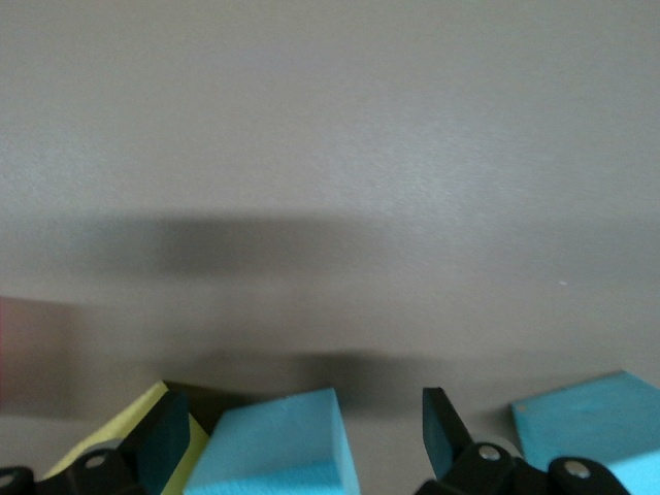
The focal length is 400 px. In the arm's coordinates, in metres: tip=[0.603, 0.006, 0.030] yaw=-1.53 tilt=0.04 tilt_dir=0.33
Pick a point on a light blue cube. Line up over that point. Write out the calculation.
Light blue cube: at (276, 455)
Where the gripper would land: (310, 362)
Gap right in the image ~ -0.011 m
Gap up in the image ~ -0.019 m
Image right, in the arm's axes = (cos(yaw), sin(yaw)) = (cos(-1.53), sin(-1.53)) = (0.041, -0.999)
Image up, in the arm's axes = (-sin(yaw), cos(yaw)) = (0.999, 0.041)
Move = gap right * image right + gap up * image up = -0.011 * (0.041, -0.999) + (-0.019) * (0.999, 0.041) = (-0.019, 0.010) m
Goal = tip + move = (0.603, 0.006) + (-0.019, 0.010) = (0.584, 0.016) m
Length of the move = sqrt((-0.019)**2 + 0.010**2) = 0.021 m
Lined up before moving (within 0.02 m)? 0.021 >= 0.02, so no
